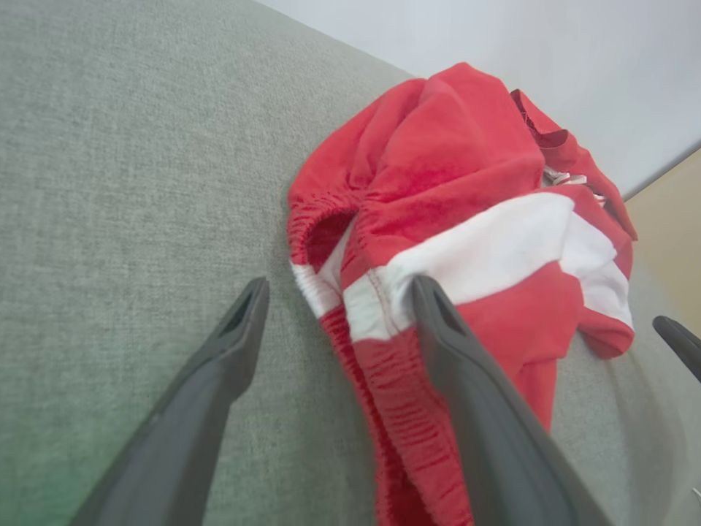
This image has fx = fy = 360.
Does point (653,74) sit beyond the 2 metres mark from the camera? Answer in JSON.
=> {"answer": false}
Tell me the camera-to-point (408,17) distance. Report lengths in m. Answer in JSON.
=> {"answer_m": 0.537}
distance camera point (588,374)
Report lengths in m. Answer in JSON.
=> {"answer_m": 0.221}
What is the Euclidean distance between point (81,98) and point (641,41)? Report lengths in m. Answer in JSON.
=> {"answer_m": 0.976}
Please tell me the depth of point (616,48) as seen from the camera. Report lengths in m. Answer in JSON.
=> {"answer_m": 0.707}
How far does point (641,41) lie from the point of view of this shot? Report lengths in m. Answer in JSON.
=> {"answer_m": 0.711}
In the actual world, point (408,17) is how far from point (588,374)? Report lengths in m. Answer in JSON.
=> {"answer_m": 0.540}
